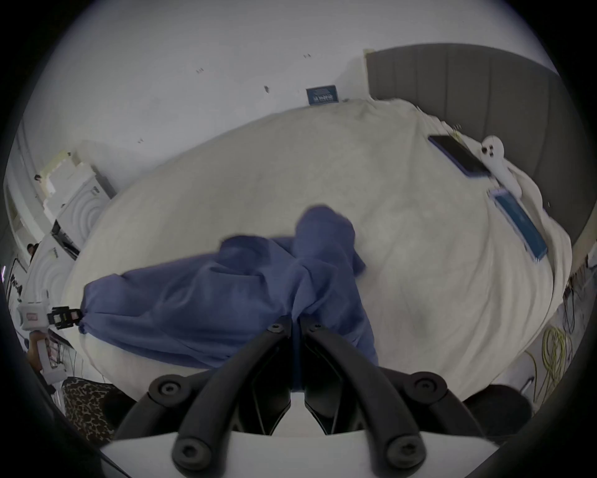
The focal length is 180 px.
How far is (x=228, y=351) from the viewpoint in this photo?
131 millimetres

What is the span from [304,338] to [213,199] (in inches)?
12.59

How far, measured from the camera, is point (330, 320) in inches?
4.30

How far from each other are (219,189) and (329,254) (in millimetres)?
304

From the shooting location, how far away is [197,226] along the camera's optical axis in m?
0.278

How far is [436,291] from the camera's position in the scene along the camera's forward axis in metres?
0.130

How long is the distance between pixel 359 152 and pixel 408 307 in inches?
11.33

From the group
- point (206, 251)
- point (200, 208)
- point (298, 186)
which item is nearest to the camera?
point (206, 251)

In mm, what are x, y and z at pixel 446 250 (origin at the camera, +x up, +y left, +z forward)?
(-13, -161, 149)

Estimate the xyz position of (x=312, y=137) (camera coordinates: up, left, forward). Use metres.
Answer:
(0.260, -0.035, 0.402)

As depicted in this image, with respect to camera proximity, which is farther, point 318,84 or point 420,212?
point 318,84

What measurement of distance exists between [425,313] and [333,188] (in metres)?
0.203

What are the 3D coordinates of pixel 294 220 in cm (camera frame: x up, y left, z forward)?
(2.4, 0.6, 22.9)

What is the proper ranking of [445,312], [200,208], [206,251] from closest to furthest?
1. [445,312]
2. [206,251]
3. [200,208]

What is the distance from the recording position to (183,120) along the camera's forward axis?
808 mm

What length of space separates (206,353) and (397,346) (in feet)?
0.566

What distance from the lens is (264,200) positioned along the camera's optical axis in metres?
0.275

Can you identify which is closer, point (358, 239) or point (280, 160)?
point (358, 239)

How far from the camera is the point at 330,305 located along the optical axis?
0.369ft

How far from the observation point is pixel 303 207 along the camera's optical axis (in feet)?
0.796

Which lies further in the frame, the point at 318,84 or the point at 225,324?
the point at 318,84

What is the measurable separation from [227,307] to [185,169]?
61.3 cm

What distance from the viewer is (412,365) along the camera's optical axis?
9.9cm
